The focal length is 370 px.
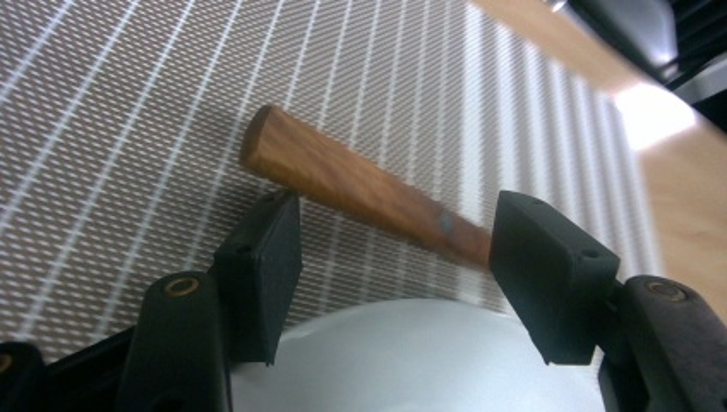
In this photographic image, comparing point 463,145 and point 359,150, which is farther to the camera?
point 463,145

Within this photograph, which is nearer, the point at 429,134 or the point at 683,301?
the point at 683,301

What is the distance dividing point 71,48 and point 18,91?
0.058 feet

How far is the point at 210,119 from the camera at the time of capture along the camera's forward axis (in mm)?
111

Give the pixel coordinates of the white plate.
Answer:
[412,361]

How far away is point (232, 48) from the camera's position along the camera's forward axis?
12.2cm

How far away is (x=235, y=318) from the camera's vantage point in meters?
0.067

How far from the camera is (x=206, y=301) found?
2.37 inches

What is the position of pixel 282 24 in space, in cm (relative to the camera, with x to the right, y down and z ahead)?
(-3.0, -6.6, 13.5)

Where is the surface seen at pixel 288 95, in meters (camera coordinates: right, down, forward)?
(-0.025, -0.038, 0.127)

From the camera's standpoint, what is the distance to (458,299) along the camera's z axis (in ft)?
0.439

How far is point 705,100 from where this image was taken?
1168 mm

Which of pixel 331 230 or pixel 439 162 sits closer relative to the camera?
pixel 331 230

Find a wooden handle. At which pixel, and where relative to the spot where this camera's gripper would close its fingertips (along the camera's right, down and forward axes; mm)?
(343, 184), offset (-14, -13, -22)

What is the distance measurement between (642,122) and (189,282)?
0.319 metres

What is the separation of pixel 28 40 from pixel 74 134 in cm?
2.8

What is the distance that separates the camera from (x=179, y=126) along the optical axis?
0.106 meters

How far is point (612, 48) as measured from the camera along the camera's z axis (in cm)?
86.9

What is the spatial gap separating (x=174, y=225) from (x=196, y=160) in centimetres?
2.0

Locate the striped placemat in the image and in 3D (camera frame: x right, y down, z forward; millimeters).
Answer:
[129,129], at (-63, -21, 99)
